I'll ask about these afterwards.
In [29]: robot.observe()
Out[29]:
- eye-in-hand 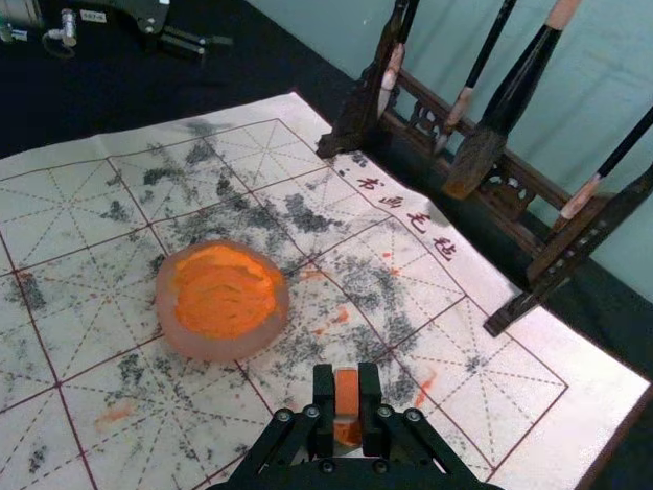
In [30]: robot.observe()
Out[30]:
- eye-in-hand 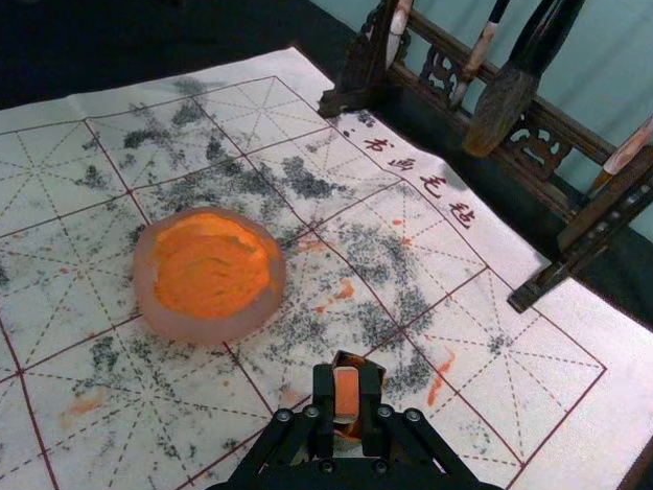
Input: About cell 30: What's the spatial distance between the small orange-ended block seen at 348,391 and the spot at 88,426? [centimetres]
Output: 14.5 centimeters.
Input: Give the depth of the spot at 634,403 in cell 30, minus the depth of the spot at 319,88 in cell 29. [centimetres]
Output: -29.8 centimeters.
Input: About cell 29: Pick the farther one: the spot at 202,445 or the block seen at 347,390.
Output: The spot at 202,445.
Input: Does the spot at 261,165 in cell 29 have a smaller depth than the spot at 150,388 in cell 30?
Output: No.
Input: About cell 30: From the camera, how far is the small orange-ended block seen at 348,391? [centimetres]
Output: 15.0 centimeters.
